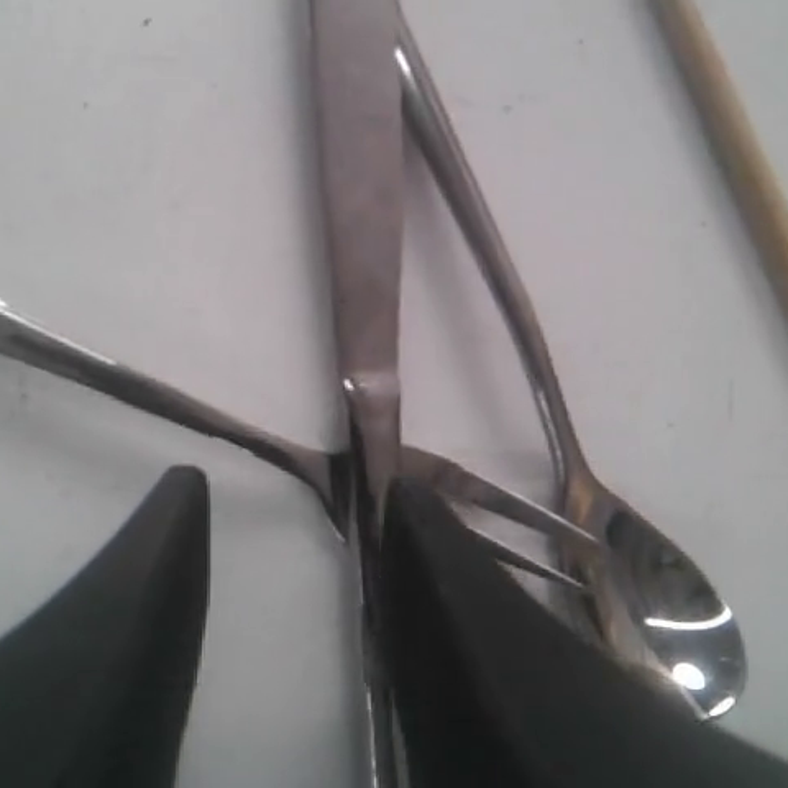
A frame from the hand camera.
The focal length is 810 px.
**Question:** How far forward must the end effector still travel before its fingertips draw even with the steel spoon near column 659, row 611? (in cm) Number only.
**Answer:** 2.7

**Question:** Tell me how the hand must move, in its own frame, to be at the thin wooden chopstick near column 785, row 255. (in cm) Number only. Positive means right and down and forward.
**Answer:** (10.5, -3.1, 7.3)

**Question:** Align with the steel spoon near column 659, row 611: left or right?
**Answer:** right

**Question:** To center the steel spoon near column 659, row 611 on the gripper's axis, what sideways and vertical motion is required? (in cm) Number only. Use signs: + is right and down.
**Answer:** (6.7, 2.7)

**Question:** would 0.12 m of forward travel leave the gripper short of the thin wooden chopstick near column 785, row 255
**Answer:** nope

